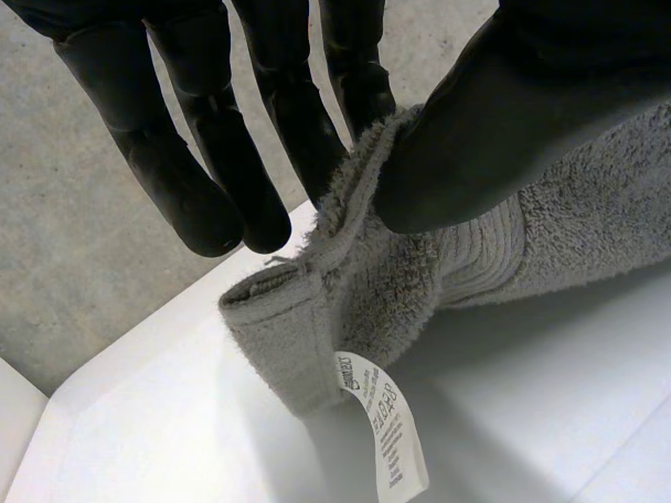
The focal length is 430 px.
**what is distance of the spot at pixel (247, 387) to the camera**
~30.9 cm

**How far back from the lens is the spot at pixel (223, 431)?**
~28.1 cm

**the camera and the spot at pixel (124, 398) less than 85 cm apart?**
yes

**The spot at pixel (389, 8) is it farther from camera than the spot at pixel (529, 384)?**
yes

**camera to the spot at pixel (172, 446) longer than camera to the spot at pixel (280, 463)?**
yes

